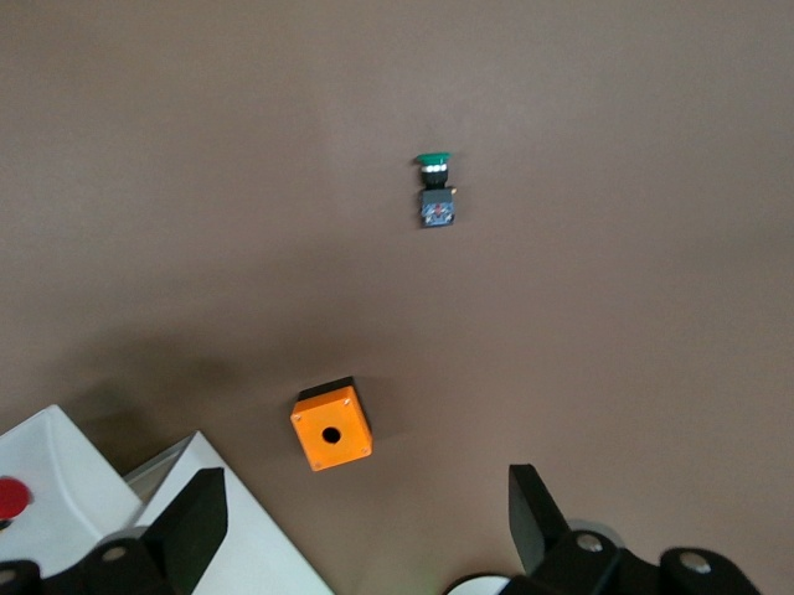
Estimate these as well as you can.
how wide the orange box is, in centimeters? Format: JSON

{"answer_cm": 8.0}

